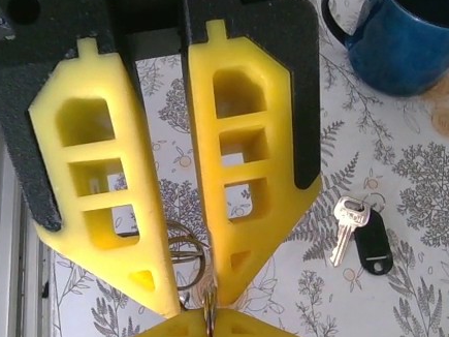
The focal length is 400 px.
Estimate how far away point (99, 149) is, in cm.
8.3
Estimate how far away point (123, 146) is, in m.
0.083
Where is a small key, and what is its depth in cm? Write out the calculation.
Pixel: (351, 212)
Opposite edges: (331, 255), (358, 200)
Apparent size = sqrt((358 - 331)^2 + (255 - 200)^2) = 61 px
Real size: about 4.7 cm
Depth = focal length * real size / apparent size = 400 * 4.7 / 61 = 30.8 cm
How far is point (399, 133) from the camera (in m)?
0.324
